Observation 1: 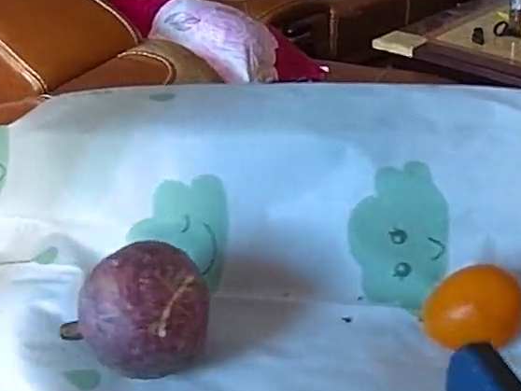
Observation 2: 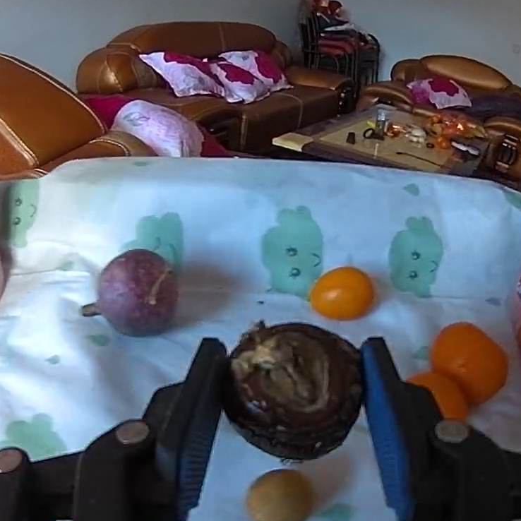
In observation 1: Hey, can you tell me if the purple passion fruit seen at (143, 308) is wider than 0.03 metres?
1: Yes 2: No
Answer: 1
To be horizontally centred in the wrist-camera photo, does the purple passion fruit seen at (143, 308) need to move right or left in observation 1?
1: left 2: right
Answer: 2
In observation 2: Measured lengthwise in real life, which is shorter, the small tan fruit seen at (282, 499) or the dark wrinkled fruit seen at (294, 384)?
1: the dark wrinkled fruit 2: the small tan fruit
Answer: 2
